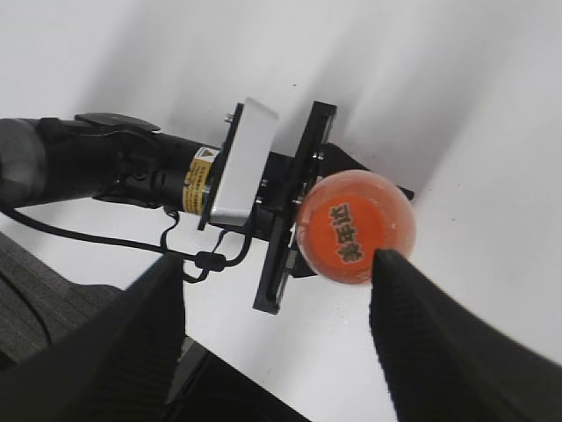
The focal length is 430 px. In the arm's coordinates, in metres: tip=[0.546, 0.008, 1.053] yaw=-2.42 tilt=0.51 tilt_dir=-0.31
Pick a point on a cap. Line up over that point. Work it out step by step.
Cap: pixel (354, 226)
Spot straight below the gripper: (311, 259)
Error right in the picture ≈ 0.018 m
Error up in the picture ≈ 0.014 m
Picture right, in the arm's axes = (cos(yaw), sin(yaw)) = (cos(-2.42), sin(-2.42)) = (-0.751, -0.661)
Picture up, in the arm's axes = (-sin(yaw), cos(yaw)) = (0.661, -0.751)
Move = error right × picture right + error up × picture up = 0.018 × (-0.751, -0.661) + 0.014 × (0.661, -0.751) = (-0.004, -0.022) m
Goal = tip + move = (0.546, 0.008) + (-0.004, -0.022) = (0.542, -0.014) m
Length of the move = √((-0.004)² + (-0.022)²) = 0.022 m
Already lined up (within 0.02 m)? 0.022 ≥ 0.02, so no
